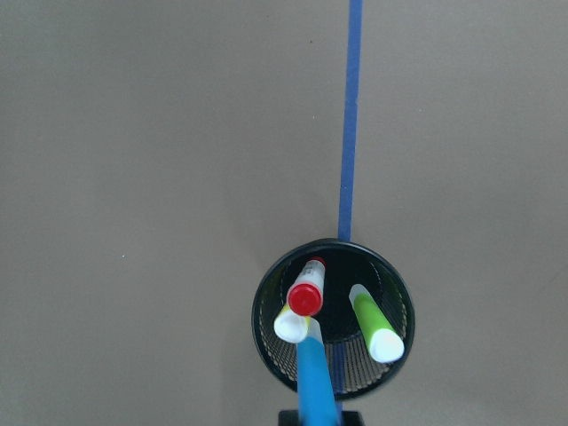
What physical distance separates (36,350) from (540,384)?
40.6 cm

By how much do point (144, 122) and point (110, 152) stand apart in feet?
0.12

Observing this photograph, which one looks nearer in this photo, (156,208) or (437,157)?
(437,157)

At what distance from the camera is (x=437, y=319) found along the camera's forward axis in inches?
12.43

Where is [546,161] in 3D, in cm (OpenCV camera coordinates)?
(19.8, -3.8, 30.9)

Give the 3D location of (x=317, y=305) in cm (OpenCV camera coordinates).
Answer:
(1.4, 4.1, 17.9)

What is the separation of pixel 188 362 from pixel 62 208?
168 mm

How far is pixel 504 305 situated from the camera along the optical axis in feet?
1.02

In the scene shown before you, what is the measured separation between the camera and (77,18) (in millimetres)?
346

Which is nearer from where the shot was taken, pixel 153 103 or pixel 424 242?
pixel 424 242

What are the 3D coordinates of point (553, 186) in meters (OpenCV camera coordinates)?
(0.203, -0.019, 0.308)

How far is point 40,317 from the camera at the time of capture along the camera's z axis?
1.141 feet

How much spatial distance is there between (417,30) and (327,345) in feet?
0.84

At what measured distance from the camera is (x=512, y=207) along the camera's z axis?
1.020ft

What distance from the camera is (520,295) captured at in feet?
1.02

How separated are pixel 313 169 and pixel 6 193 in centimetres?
26.4

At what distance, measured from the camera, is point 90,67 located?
1.131 ft

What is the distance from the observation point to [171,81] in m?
0.34

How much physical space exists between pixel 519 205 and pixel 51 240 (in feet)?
1.25

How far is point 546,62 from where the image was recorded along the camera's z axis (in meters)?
0.31
